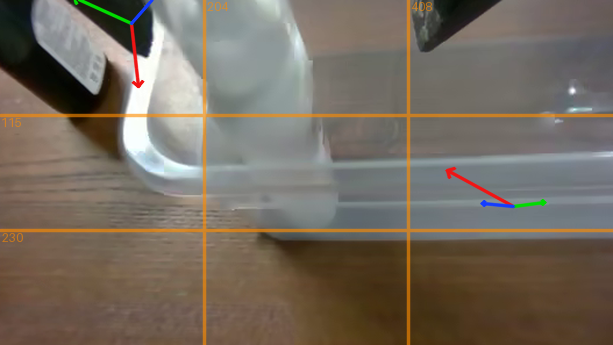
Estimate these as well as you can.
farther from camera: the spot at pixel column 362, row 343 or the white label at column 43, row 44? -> white label at column 43, row 44
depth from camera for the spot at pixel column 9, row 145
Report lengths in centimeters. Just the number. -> 23.2
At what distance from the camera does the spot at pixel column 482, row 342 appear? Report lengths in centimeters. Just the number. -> 15.8
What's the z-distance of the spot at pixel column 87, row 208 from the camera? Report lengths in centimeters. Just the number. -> 20.7
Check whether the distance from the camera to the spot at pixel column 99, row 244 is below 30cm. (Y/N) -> Y
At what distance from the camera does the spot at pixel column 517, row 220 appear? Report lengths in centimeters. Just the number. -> 17.5
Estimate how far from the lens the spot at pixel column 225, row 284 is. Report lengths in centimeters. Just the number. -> 18.1
